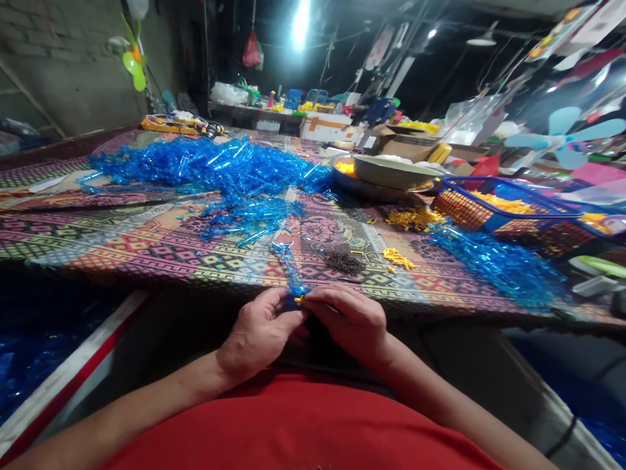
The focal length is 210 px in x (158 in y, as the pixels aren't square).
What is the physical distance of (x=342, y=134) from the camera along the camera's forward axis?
7.564 feet

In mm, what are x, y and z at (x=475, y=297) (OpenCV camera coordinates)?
(302, 160, 473)

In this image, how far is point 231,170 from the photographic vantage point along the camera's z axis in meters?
0.584

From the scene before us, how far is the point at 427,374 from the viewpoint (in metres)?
0.254

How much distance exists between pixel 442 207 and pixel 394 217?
19.3 cm

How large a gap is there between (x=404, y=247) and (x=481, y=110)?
1.327 meters

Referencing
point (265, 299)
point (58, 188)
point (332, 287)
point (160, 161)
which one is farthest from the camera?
point (160, 161)

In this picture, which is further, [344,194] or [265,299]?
[344,194]

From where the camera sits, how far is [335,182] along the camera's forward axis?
0.729m

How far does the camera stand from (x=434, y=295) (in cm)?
44.1

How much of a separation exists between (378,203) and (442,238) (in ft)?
0.764

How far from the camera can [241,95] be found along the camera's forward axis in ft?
7.933

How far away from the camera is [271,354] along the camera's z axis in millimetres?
198

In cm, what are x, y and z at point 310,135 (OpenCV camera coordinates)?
(-4.5, -137.6, 217.8)

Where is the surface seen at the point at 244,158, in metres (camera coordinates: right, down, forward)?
(-0.224, -0.335, 0.644)

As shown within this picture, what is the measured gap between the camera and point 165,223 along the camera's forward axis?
0.393 m

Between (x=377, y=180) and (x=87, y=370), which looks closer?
(x=87, y=370)

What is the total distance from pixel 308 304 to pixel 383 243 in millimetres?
349

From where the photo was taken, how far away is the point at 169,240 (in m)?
0.358

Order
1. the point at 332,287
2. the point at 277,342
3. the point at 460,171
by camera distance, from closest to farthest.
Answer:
the point at 277,342 < the point at 332,287 < the point at 460,171

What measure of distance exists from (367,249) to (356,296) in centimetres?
27.8

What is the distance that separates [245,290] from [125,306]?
0.864 feet

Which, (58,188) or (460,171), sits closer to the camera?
(58,188)
